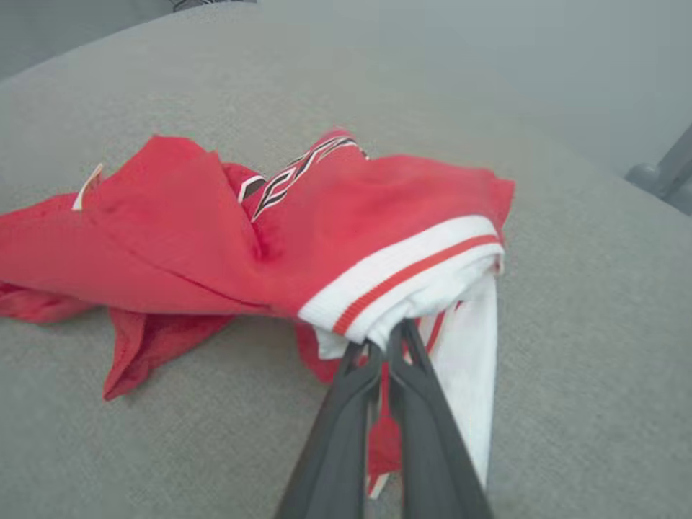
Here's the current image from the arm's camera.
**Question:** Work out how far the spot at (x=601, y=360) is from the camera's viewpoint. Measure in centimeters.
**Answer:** 19.0

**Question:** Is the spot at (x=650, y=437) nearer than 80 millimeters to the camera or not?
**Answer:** No.

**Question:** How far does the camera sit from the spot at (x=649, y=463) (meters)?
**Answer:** 0.157

